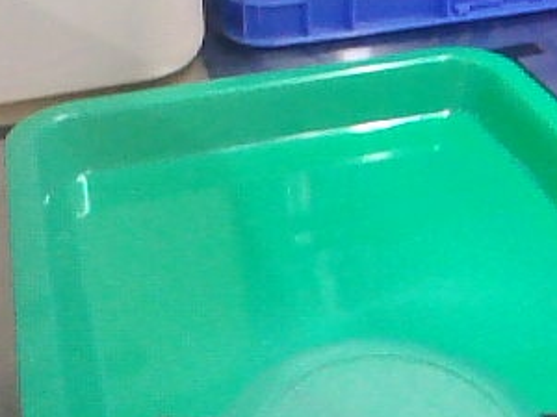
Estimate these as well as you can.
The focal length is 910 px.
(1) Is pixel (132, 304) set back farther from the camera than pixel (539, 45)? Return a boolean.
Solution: False
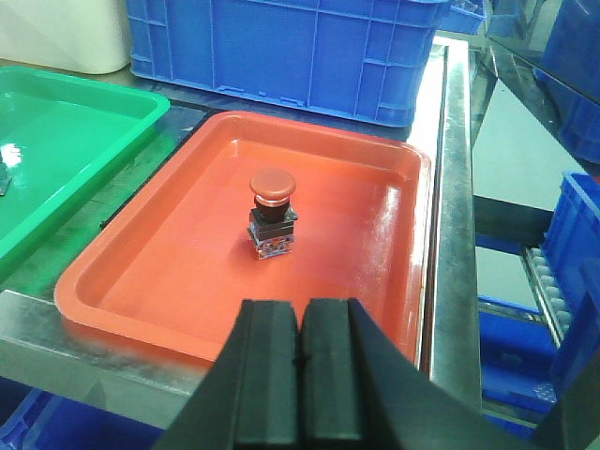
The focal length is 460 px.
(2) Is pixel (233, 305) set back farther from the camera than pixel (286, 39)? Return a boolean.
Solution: False
